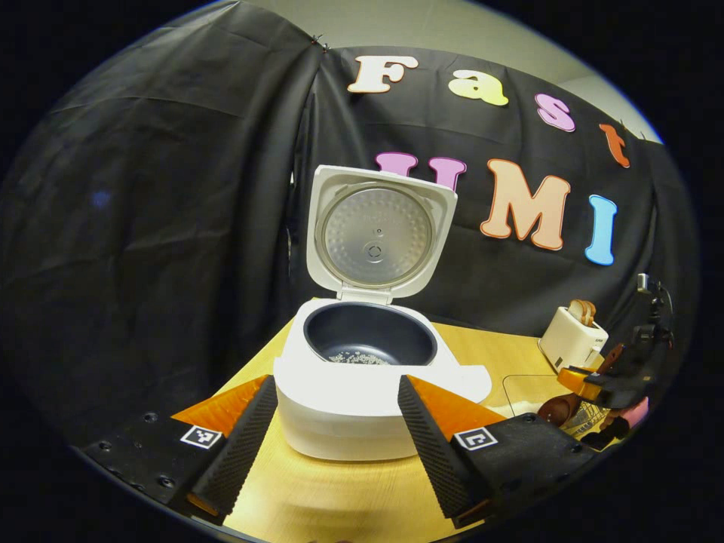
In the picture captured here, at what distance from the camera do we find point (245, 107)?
471mm

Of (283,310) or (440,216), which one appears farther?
(283,310)

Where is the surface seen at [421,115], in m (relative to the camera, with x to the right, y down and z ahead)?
(0.234, -0.642, 0.689)

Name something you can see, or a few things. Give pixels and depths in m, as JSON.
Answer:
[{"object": "rice cooker", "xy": [371, 377], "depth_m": 0.194}]

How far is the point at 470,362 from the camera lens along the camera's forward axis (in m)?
0.545

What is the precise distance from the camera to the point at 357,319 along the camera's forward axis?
0.411 meters

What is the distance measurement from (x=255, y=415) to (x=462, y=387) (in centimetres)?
18.0

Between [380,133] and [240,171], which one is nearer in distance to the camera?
[240,171]

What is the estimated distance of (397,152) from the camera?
0.756 metres

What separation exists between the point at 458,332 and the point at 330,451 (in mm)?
618

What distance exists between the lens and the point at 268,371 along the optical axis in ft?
1.229

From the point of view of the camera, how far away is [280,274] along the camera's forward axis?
803 mm

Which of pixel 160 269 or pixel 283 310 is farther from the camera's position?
pixel 283 310

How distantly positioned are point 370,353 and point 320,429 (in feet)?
0.833

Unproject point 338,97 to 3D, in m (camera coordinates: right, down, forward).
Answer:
(-0.068, -0.775, 0.710)

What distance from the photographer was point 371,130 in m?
0.753

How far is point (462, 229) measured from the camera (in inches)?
29.55

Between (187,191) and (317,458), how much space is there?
635mm
